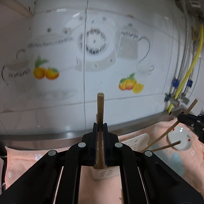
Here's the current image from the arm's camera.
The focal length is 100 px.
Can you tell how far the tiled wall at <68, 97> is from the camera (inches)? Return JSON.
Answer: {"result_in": 9.6}
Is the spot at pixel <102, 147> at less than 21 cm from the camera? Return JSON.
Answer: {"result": true}
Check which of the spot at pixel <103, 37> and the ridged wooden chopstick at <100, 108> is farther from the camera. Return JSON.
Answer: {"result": "spot at pixel <103, 37>"}
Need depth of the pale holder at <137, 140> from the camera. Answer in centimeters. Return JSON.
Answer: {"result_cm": 28.5}
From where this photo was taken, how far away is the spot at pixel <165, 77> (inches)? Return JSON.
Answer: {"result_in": 12.8}
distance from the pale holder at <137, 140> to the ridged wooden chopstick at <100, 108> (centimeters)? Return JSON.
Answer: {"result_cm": 24.6}
